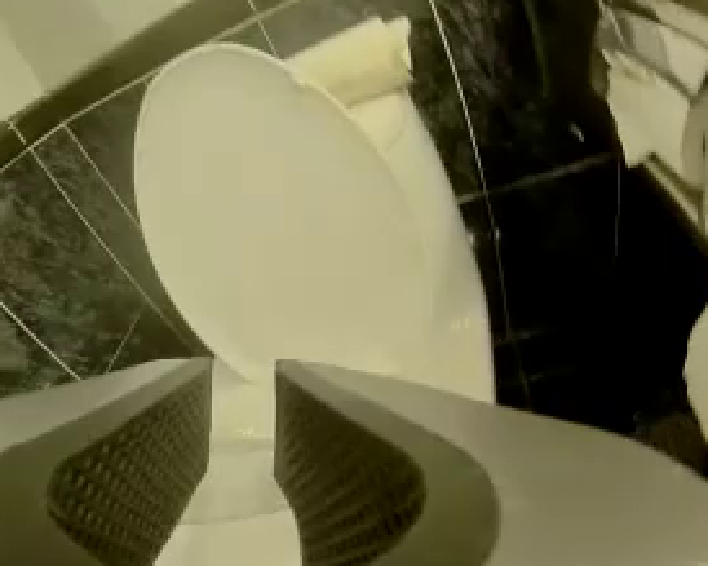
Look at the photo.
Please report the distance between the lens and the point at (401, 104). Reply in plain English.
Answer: The distance from the camera to the point at (401, 104) is 46.1 cm.
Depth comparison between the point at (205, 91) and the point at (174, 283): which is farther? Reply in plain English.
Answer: Of the point at (205, 91) and the point at (174, 283), the one with the larger depth is the point at (174, 283).
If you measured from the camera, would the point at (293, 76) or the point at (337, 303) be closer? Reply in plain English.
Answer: Comparing the point at (293, 76) with the point at (337, 303), the nearer to the camera is the point at (293, 76).
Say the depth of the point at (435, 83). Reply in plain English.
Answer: The distance between the lens and the point at (435, 83) is 53.0 cm.
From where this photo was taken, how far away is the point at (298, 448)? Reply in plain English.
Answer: Along the camera's viewing axis, the point at (298, 448) is 10.8 cm out.
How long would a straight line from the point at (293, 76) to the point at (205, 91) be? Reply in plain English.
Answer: The direct distance between the point at (293, 76) and the point at (205, 91) works out to 10.4 cm.
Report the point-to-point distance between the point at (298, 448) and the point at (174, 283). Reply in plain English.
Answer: From the point at (298, 448) to the point at (174, 283) it is 46.4 cm.
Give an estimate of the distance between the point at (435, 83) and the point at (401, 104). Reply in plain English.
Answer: A straight line from the point at (435, 83) to the point at (401, 104) would be 11.2 cm long.
